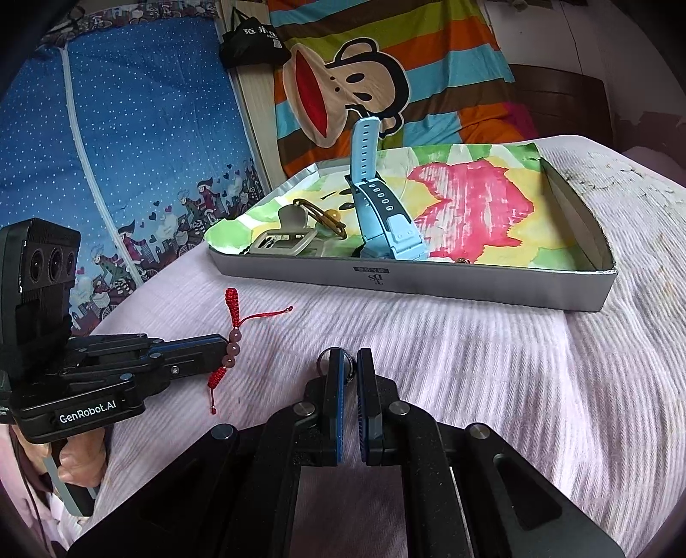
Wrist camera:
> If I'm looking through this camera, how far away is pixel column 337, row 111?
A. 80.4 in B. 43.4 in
B
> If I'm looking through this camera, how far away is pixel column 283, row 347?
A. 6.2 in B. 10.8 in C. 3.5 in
A
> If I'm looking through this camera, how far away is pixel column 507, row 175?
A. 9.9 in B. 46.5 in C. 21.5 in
A
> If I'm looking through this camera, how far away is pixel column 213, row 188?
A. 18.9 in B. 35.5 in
B
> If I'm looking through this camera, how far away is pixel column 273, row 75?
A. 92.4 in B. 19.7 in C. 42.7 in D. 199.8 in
C
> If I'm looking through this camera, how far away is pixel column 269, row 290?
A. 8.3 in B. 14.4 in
A
